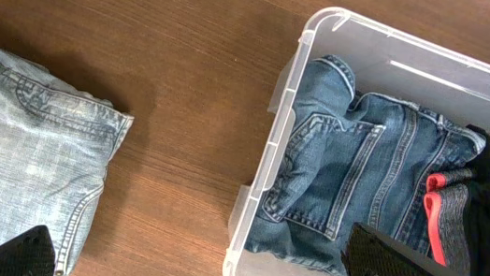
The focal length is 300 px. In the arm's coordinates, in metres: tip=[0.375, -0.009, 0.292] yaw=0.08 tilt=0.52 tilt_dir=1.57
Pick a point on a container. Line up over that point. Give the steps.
Container: at (404, 67)
Going straight down, the gripper lands at: (190, 173)
Offset right in the image ≈ 0.224 m
Offset up in the image ≈ 0.120 m
Image right, in the arm's axes = (cos(yaw), sin(yaw)) = (cos(0.08), sin(0.08)) = (0.997, 0.080)
Image up, in the arm's axes = (-sin(yaw), cos(yaw)) = (-0.080, 0.997)
Move = offset right × image right + offset up × image up = 0.224 × (0.997, 0.080) + 0.120 × (-0.080, 0.997) = (0.214, 0.138) m
New position = tip + move = (0.375, -0.009) + (0.214, 0.138) = (0.589, 0.129) m
Length of the move = √(0.214² + 0.138²) = 0.255 m
Lined up already (within 0.02 m)? 0.255 ≥ 0.02, so no
